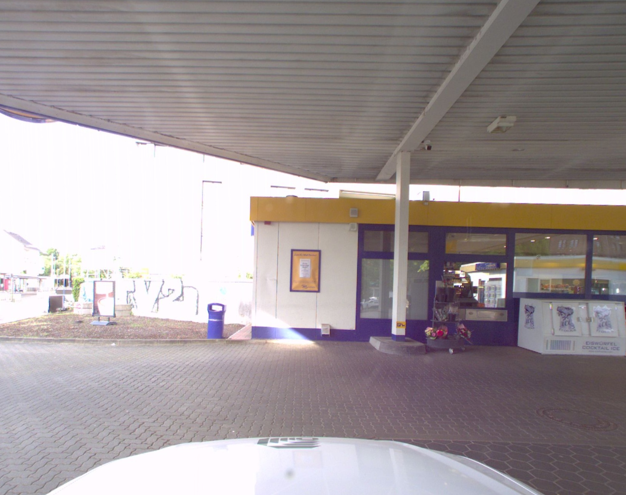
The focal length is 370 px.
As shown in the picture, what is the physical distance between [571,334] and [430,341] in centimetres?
312

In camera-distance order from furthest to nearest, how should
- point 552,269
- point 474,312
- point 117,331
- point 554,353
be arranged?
point 552,269
point 117,331
point 474,312
point 554,353

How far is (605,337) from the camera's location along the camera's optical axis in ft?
28.2

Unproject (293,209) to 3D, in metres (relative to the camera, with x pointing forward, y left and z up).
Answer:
(9.48, 0.51, 0.92)

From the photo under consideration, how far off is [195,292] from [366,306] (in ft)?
28.9

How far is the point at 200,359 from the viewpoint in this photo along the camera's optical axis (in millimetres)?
7069

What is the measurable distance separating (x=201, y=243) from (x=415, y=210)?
33131 mm

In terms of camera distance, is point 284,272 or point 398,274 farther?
point 284,272

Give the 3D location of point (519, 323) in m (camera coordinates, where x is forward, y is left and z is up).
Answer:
(9.41, -5.01, -1.85)

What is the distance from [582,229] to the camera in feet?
32.2

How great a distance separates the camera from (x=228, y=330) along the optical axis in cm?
1163

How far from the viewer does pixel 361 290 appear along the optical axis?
9489mm

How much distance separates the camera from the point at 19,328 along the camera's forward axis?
11345 mm

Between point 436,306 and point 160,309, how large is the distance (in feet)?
42.0

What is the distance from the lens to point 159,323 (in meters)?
13.5

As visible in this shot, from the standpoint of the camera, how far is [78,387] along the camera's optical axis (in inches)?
208

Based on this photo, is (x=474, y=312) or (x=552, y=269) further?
(x=552, y=269)

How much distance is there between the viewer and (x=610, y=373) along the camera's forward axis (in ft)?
22.7

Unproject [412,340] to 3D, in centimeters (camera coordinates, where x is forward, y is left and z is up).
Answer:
(861, -226, -212)

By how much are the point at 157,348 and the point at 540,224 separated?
9.69 m

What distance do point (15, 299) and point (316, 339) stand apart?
3426 centimetres

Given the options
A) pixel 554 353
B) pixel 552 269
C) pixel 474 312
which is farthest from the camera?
pixel 552 269
